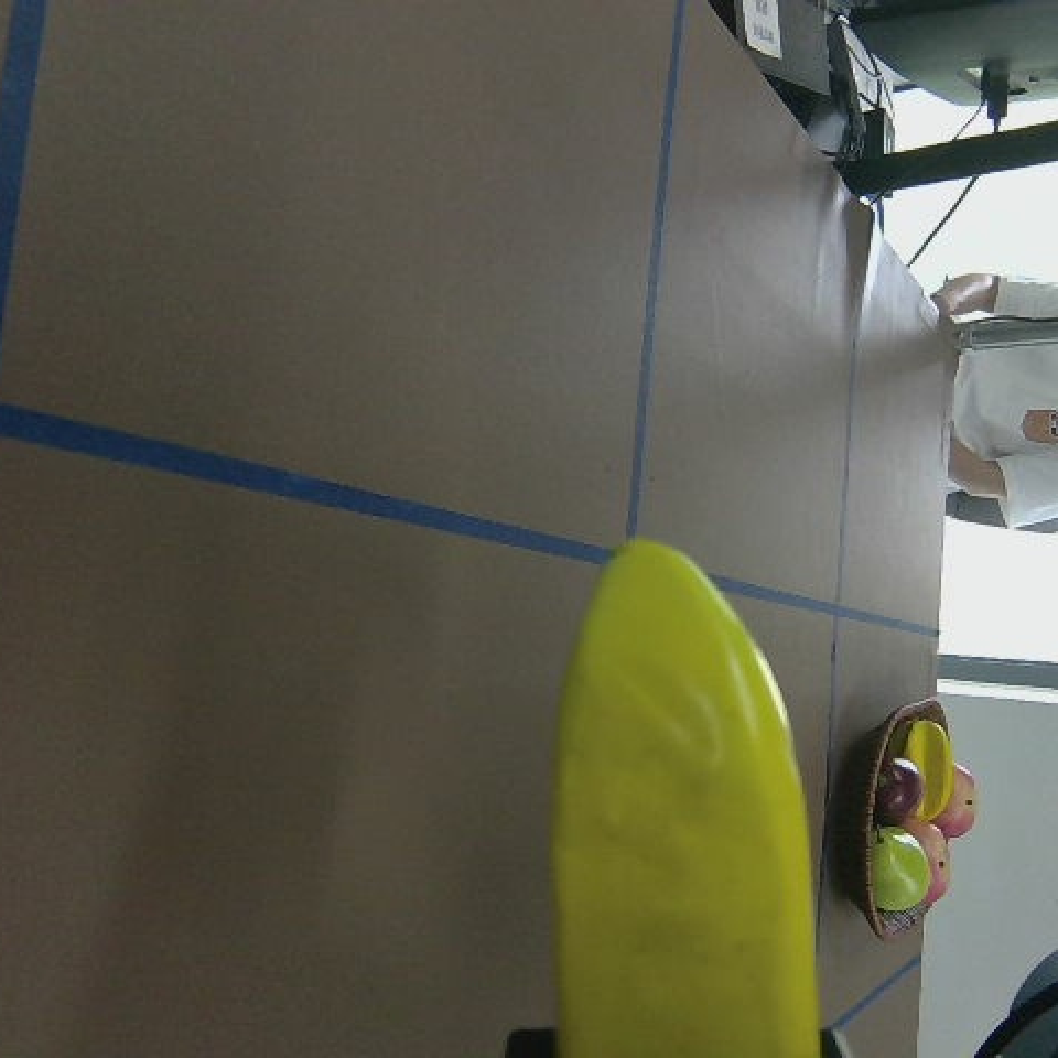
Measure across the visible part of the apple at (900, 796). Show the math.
Physical size ≈ 5.9 cm
Opposite edges: (900, 757), (900, 821)
Size in pixels = 821 - 757 = 64 px
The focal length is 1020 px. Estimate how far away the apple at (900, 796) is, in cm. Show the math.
Depth = focal length × physical size / size in pixels = 1020 × 5.9 / 64 = 94.0 cm
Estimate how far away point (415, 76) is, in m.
0.46
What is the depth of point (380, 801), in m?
0.46
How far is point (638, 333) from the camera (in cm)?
64.1
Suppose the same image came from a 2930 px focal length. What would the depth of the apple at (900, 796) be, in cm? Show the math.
Depth = focal length × physical size / size in pixels = 2930 × 5.9 / 64 = 270.1 cm
